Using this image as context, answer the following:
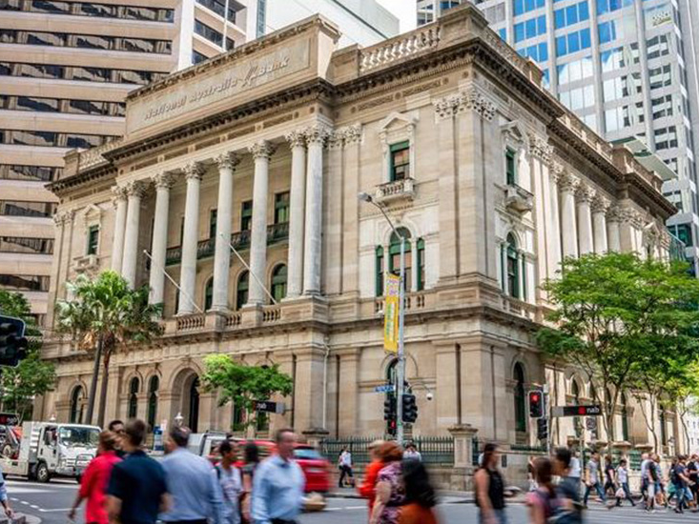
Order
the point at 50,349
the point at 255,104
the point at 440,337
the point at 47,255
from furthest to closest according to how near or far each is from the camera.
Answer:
the point at 47,255
the point at 50,349
the point at 255,104
the point at 440,337

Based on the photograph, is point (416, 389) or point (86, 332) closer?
point (416, 389)

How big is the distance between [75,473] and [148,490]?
27.1 m

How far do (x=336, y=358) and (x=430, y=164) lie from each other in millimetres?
10217

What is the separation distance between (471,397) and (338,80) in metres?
17.8

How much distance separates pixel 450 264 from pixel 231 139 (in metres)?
15.4

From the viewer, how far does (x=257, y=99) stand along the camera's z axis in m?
42.3

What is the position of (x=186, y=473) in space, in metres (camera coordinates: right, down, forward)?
(-1.66, 2.15, 8.22)

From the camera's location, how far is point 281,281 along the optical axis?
44650mm

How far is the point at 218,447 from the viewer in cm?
1196

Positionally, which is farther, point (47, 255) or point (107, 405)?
point (47, 255)

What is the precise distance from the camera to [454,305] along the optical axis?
3491cm

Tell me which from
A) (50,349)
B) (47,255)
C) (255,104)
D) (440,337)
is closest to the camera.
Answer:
(440,337)

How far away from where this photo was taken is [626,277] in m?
35.8

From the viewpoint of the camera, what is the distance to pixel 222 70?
150 ft

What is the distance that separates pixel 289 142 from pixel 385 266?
347 inches

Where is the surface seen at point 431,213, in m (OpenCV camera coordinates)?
(3.80, -2.23, 37.51)

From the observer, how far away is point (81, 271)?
5259 cm

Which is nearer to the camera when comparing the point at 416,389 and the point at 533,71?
the point at 416,389

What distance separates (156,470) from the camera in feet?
24.4

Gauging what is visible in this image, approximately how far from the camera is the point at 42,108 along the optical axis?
77.4m

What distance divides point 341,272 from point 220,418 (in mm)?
9749

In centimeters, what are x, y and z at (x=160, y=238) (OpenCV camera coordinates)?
(-1082, -134, 4636)
